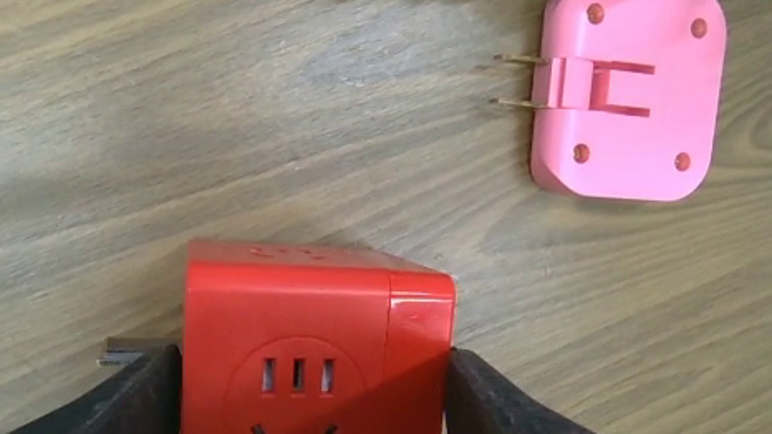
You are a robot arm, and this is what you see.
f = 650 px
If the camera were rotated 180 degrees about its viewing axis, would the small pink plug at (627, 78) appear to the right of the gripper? no
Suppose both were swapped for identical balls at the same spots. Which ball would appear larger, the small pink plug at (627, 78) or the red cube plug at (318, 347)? the red cube plug
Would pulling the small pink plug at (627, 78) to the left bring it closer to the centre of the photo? yes
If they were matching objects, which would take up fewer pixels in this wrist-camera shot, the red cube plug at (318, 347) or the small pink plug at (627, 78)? the small pink plug
